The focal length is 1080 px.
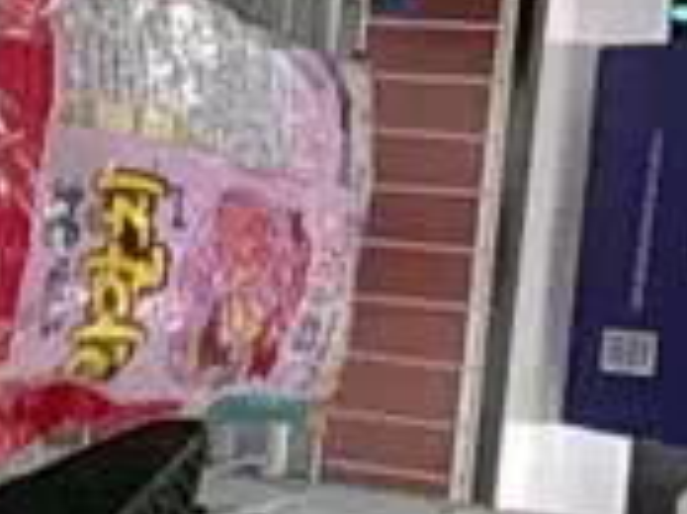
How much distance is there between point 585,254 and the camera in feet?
4.440

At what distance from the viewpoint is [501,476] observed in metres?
1.242

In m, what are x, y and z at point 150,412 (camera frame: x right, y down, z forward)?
(-0.060, 0.051, 0.389)

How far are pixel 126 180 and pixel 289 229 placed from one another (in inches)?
3.23

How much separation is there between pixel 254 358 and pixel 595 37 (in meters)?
1.062

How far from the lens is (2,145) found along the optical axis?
318 millimetres

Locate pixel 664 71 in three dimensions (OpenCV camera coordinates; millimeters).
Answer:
(405, -235, 1311)

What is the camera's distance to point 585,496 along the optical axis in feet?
4.836

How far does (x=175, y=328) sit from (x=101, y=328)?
30 millimetres

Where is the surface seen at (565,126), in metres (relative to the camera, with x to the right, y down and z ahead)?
(0.274, -0.161, 1.306)

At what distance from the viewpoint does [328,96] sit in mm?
440

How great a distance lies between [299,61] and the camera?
0.430 meters

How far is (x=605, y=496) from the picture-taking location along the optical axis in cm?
154.4

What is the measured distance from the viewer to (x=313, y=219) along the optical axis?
0.427 meters

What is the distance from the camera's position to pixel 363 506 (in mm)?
522
